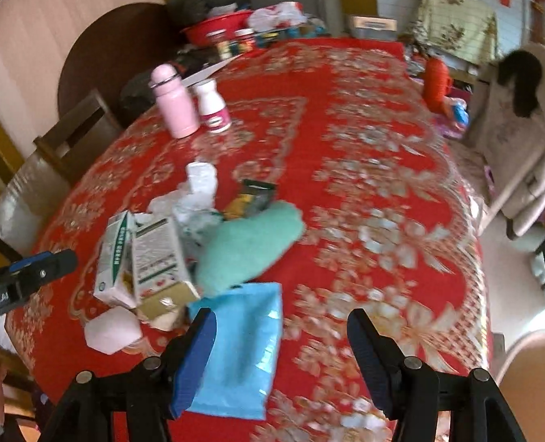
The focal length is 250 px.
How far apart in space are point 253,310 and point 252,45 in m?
1.01

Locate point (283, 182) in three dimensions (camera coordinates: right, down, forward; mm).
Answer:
(14, -52, 334)

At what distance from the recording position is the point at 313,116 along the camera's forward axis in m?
0.45

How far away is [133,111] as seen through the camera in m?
0.87

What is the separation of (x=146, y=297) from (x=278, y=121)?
0.39 meters

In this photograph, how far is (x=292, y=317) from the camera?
0.21 meters

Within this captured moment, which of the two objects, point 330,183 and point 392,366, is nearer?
point 392,366

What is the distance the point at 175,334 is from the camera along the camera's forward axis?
22.0 cm

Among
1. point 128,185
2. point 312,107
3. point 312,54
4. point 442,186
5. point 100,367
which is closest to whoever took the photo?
point 100,367

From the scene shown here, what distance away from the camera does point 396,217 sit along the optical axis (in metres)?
0.26

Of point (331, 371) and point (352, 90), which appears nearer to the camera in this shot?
point (331, 371)

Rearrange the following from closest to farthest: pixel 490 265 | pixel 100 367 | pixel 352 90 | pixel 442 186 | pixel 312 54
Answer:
pixel 100 367, pixel 442 186, pixel 352 90, pixel 312 54, pixel 490 265

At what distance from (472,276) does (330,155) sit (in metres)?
0.25

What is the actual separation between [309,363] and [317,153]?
289 millimetres

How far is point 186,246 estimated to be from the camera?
0.861 feet

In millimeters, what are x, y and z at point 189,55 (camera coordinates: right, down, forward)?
(-435, -896, 1066)

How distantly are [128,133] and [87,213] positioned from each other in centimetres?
33.3

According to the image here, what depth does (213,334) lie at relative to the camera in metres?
0.11

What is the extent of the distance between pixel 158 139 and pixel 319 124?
14.16 inches

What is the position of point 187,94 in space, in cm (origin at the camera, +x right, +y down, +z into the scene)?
(-17.1, -26.2, 44.4)

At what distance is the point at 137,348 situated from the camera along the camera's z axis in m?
0.21

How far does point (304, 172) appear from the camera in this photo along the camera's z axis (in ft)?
1.11
